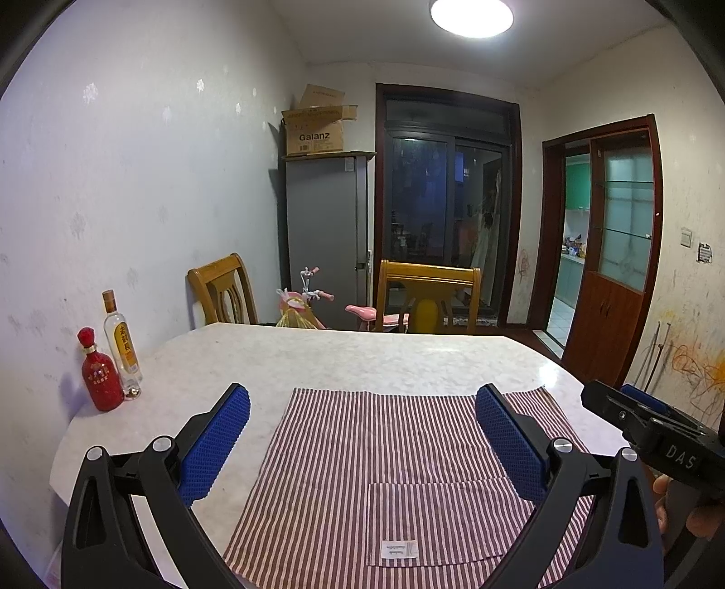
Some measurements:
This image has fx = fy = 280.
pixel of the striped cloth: (390, 458)
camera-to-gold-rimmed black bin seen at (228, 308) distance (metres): Not found
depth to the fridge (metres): 1.9
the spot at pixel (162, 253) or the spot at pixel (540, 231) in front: spot at pixel (162, 253)
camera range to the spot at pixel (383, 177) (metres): 2.5
